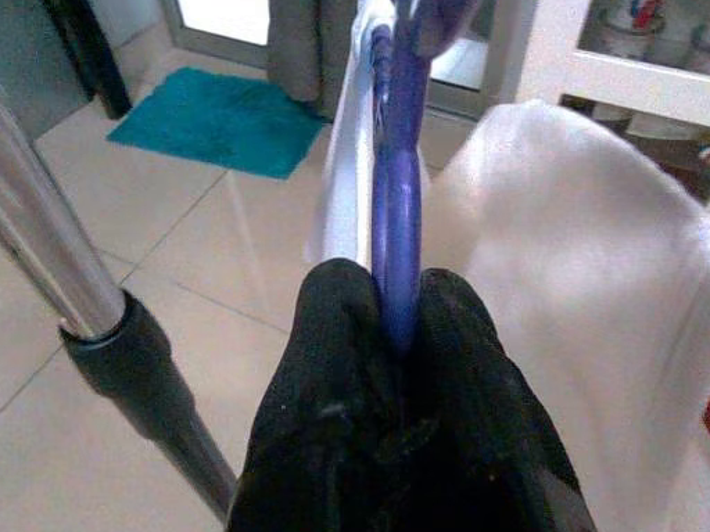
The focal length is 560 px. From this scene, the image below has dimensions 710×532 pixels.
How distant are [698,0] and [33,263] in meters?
0.807

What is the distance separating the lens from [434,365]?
70 millimetres

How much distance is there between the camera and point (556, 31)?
676 millimetres

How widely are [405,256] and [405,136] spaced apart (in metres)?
0.017

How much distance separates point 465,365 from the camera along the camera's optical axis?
68 millimetres

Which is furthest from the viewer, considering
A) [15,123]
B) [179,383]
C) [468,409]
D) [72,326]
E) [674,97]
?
[674,97]

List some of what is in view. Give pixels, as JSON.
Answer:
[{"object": "purple hanger", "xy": [395, 165]}]

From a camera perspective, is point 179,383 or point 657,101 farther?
point 657,101

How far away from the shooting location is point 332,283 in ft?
0.258

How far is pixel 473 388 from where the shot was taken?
65 mm

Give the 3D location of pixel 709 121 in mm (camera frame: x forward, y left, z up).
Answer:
(703, -445, 182)

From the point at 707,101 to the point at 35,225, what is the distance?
2.548 ft

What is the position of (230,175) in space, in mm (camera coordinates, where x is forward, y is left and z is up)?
(1266, 283, 208)

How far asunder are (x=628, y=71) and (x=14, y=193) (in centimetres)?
73.4

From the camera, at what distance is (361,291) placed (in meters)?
0.078

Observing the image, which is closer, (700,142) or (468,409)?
(468,409)

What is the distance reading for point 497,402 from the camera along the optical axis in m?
0.064

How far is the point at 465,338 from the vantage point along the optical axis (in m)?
0.072
